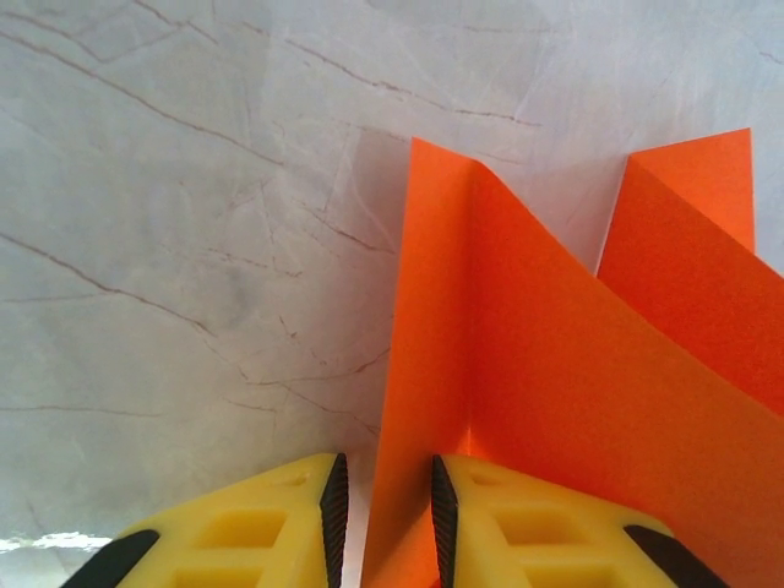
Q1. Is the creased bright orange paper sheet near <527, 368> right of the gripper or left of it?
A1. Right

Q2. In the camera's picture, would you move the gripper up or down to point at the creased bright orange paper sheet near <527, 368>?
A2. Up

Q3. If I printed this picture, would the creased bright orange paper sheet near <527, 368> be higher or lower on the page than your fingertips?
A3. Higher

